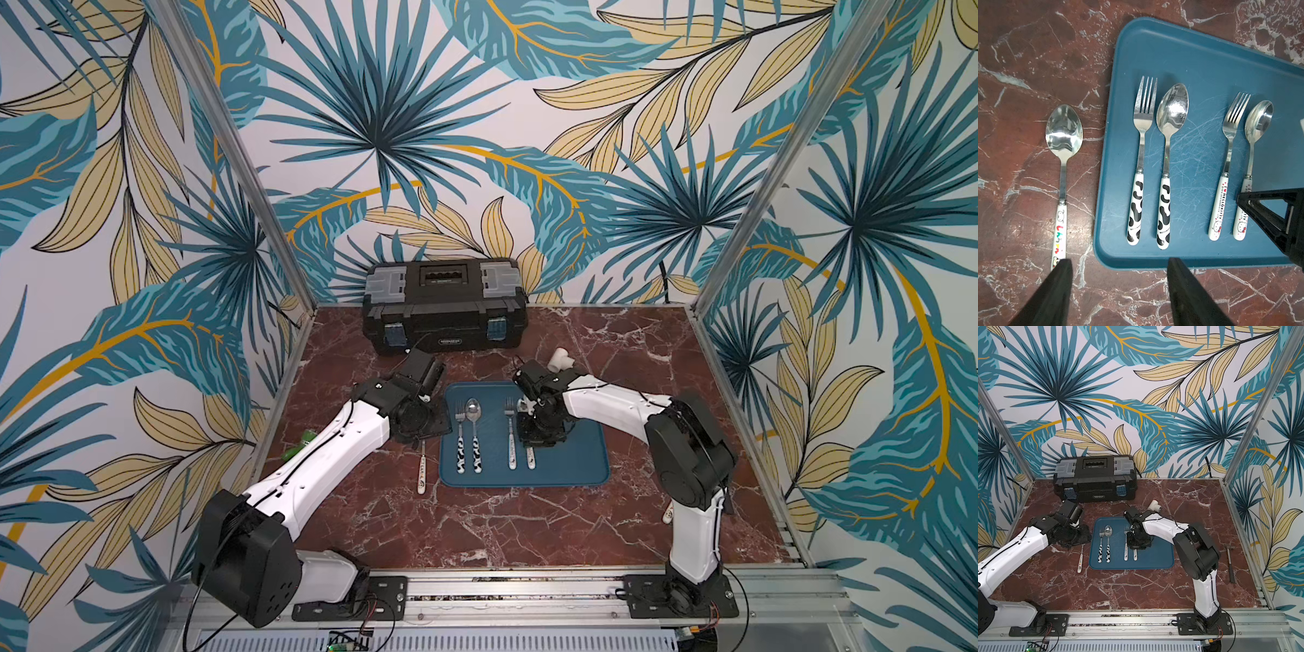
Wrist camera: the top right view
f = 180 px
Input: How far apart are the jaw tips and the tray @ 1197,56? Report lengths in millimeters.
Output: Approximately 231 millimeters
